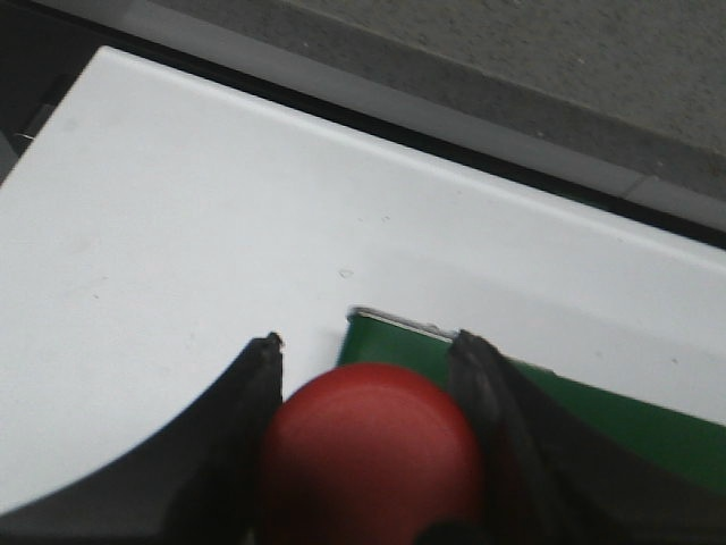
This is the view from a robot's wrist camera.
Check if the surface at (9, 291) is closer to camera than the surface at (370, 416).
Nope

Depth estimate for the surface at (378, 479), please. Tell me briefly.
The surface at (378, 479) has a depth from the camera of 91 millimetres.

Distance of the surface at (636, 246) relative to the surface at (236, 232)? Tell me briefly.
The surface at (236, 232) and the surface at (636, 246) are 291 millimetres apart.

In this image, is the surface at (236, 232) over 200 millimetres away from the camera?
Yep

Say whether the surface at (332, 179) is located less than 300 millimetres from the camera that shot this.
Nope

